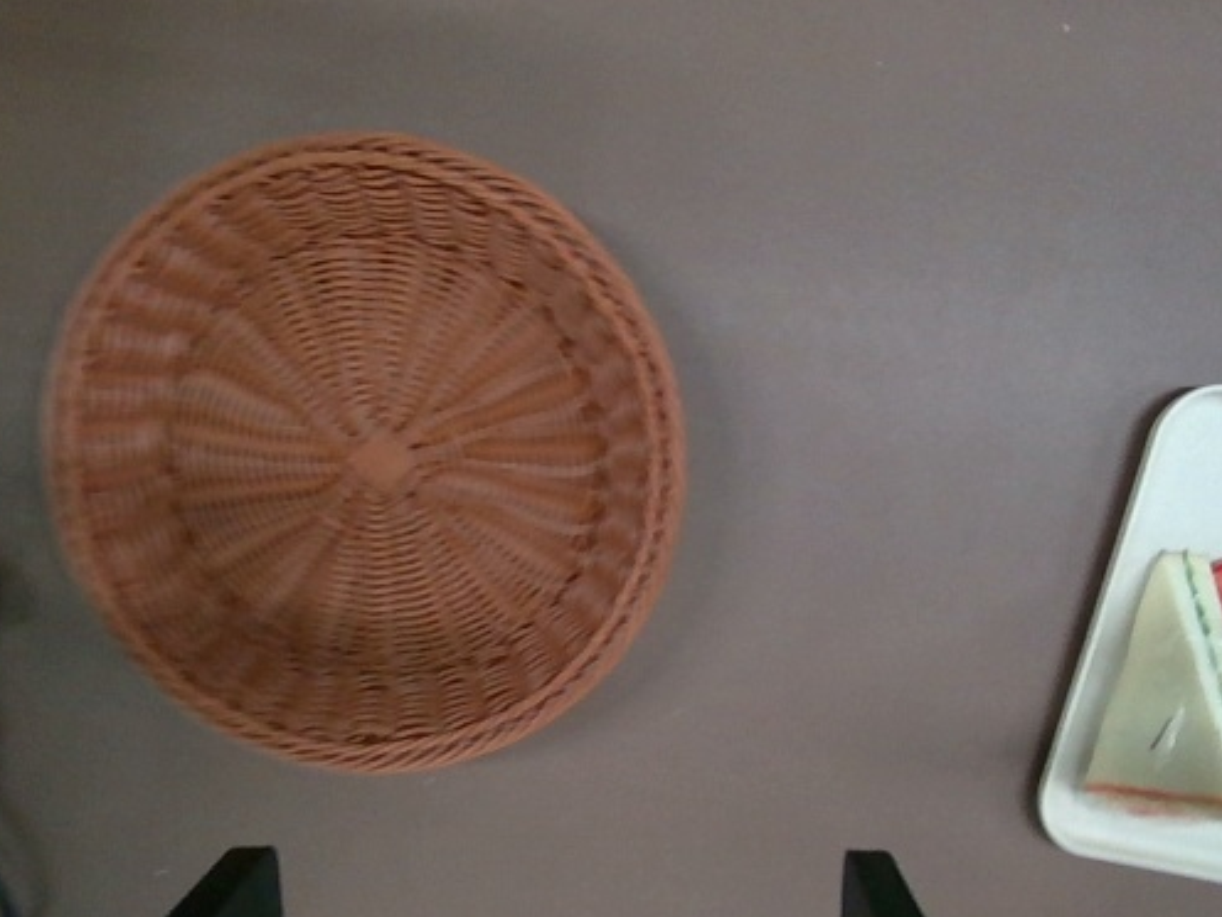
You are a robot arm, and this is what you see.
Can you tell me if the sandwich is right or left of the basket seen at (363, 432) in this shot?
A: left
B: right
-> B: right
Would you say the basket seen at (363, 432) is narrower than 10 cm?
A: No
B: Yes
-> A: No
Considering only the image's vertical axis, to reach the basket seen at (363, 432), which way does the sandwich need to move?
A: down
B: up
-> B: up
